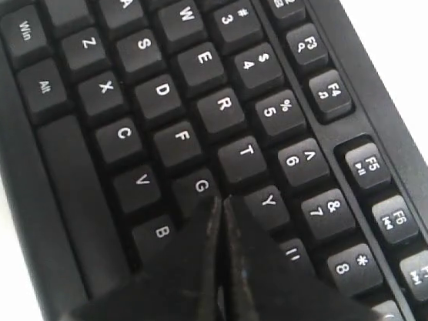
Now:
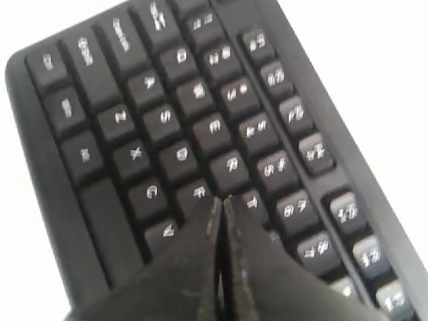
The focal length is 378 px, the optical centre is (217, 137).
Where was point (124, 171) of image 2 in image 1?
[92, 108]
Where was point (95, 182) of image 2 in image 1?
[56, 121]
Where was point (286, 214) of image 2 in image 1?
[290, 165]
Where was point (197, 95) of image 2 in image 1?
[185, 19]
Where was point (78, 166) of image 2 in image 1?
[36, 98]
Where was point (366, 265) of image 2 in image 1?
[388, 227]
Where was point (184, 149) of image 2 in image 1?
[167, 84]
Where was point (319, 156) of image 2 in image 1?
[334, 97]
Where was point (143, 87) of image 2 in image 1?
[119, 7]
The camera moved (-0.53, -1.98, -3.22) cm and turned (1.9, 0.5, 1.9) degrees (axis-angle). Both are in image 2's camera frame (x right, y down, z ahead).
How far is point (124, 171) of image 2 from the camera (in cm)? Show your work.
Same point in image 1: (92, 108)
Lens distortion: small
With the camera's turn undone = (92, 108) rotated by (-1.9, -0.5, -1.9) degrees = (88, 125)
Shift in y = 125 - 171 = -46 px
Pixels from centre = 125 - 137 = -12 px
Depth = (focal length · move down - pixels from centre · move ahead) / shift = (378 · (-1.98) - (-12) · (-3.22)) / (-46) = (-748.44 - 38.64) / (-46) = -787.08 / (-46) = 17.1 cm
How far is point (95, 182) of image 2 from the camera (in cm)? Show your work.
Same point in image 1: (56, 121)
Lens distortion: small
With the camera's turn undone = (56, 121) rotated by (-1.9, -0.5, -1.9) degrees = (52, 139)
Shift in x = 52 - 95 = -43 px
Pixels from centre = 52 - 217 = -165 px
Depth = (focal length · move right - pixels from centre · move ahead) / shift = (378 · (-0.53) - (-165) · (-3.22)) / (-43) = (-200.34 - 531.3) / (-43) = -731.64 / (-43) = 17.0 cm
